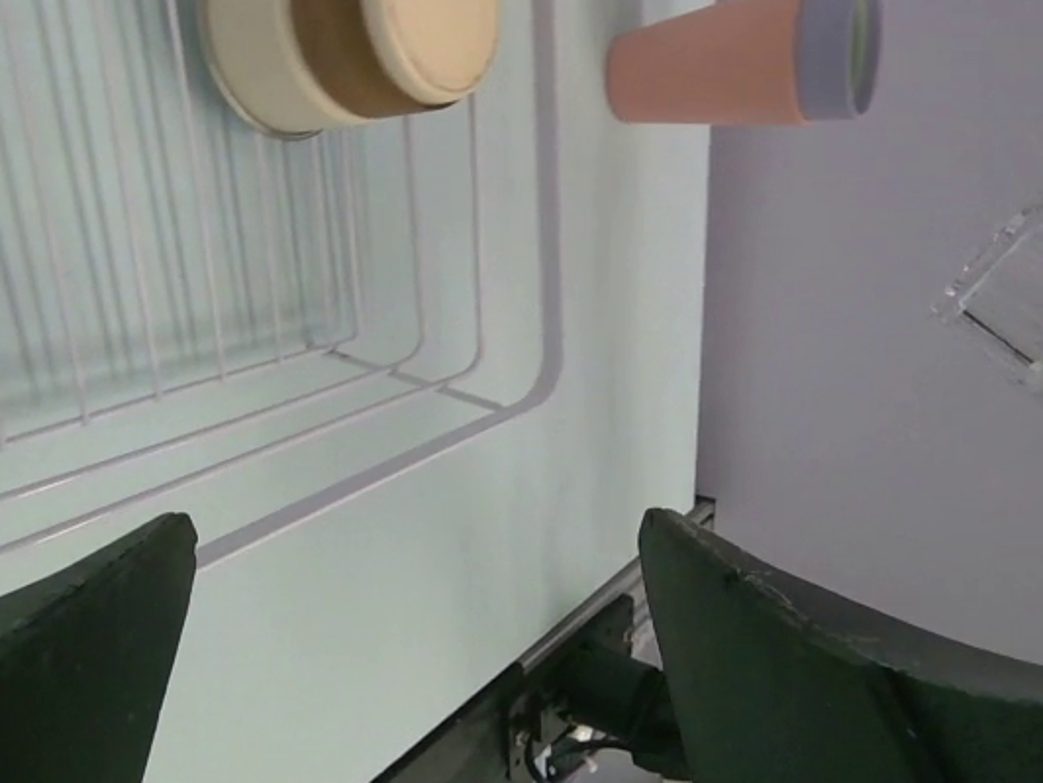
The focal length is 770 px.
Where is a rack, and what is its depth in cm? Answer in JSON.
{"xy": [89, 301], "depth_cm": 28.0}
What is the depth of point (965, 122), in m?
0.616
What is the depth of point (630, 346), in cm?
63.0
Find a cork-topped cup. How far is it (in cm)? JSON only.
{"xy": [320, 44], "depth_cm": 24.7}
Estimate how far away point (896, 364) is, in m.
0.695
